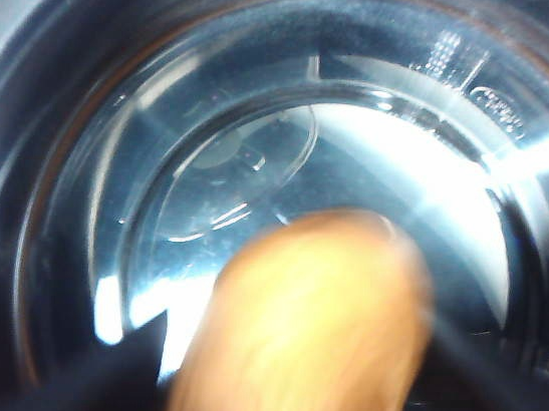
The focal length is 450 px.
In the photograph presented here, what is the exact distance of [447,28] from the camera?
4.76 inches

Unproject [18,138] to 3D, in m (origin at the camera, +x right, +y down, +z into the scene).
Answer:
(-0.070, -0.018, 0.128)

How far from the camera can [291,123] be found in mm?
155

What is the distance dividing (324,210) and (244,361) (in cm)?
8.0

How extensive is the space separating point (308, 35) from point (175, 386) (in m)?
0.101

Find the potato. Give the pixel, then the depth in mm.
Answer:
[307,338], 81 mm

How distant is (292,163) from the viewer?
15.7 cm

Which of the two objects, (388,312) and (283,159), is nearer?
(388,312)

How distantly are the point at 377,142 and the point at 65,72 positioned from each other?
9.5cm

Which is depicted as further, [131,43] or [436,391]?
[131,43]

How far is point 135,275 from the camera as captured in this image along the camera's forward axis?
0.158 metres

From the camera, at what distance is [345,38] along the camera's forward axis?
0.437ft

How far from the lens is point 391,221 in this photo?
0.149m

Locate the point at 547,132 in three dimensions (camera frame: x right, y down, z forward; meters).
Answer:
(0.074, -0.020, 0.121)

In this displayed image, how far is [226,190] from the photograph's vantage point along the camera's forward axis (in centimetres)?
16.0

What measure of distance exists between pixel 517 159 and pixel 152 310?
0.125 metres

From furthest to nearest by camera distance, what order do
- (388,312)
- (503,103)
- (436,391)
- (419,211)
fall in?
(419,211)
(503,103)
(436,391)
(388,312)

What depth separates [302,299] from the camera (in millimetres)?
82
